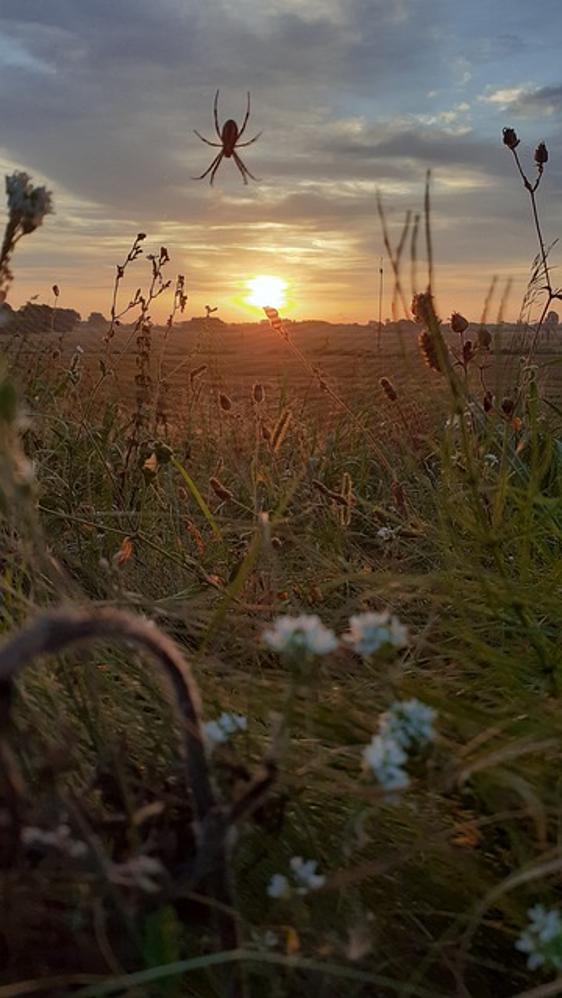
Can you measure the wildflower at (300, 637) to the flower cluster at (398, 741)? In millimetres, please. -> about 56mm
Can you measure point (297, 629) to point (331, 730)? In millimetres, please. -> about 87mm
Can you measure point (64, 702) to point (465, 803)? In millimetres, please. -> about 198mm
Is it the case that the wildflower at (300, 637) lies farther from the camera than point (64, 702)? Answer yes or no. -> no
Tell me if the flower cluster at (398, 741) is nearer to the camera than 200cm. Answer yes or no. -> yes
